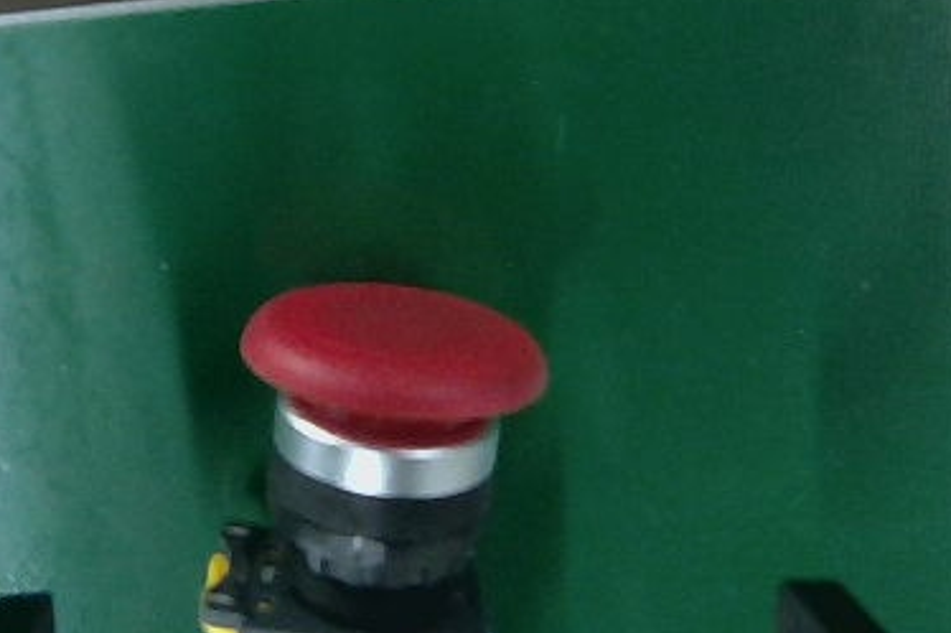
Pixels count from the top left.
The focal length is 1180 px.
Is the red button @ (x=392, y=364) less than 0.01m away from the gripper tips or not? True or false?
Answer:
false
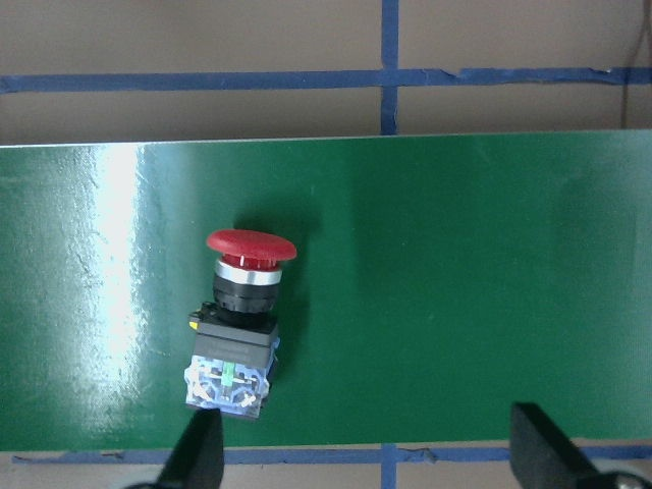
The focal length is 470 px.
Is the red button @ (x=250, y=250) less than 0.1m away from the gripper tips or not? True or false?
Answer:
true
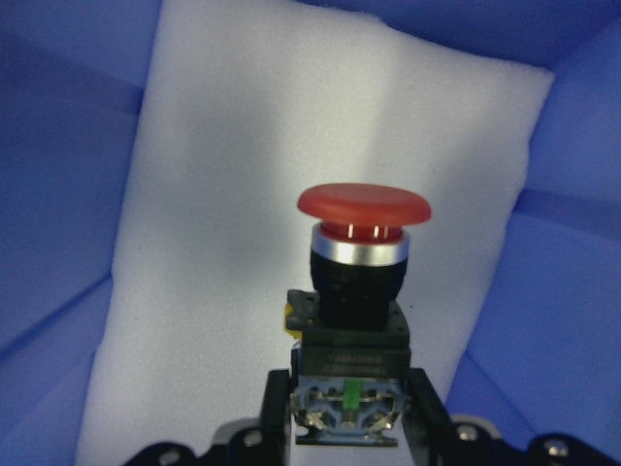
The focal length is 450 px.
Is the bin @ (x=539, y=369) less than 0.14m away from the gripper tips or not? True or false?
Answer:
true
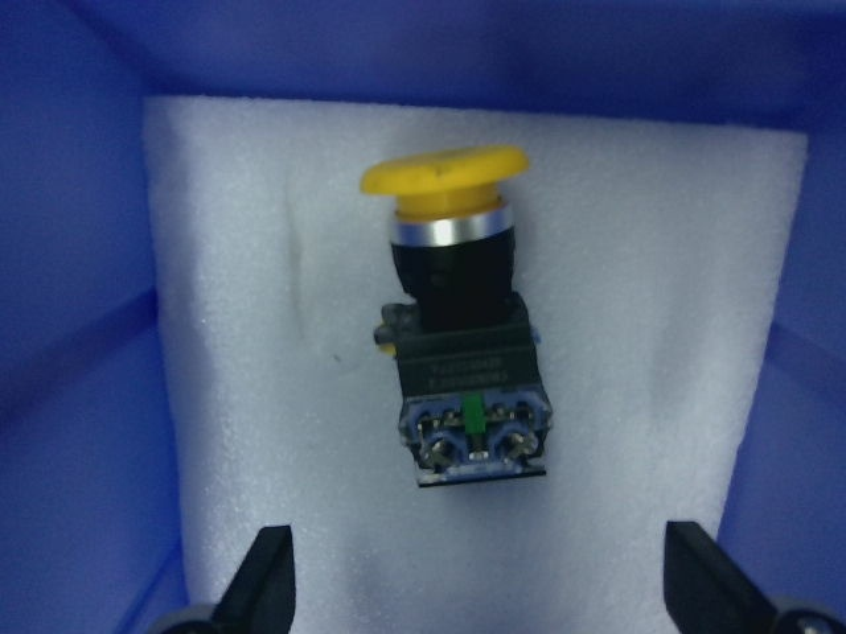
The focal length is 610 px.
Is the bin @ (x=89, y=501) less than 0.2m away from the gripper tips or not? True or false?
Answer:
true
